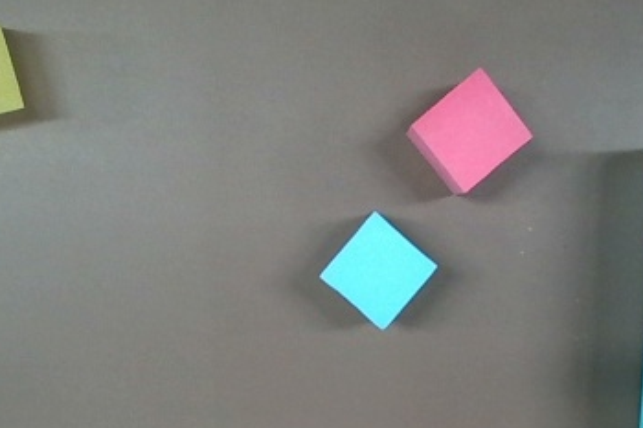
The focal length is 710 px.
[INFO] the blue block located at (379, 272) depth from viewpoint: 49 cm
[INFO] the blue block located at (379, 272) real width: 6 cm
